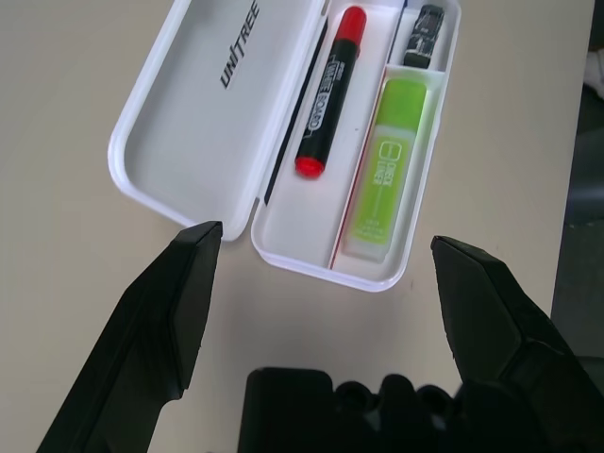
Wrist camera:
The real width of the green highlighter at [368, 240] is roughly 24 mm.
The camera's distance to the green highlighter at [368, 240] comes out to 202 mm.
The direct distance between the green highlighter at [368, 240] and the marker at [319, 132] works out to 71 mm.
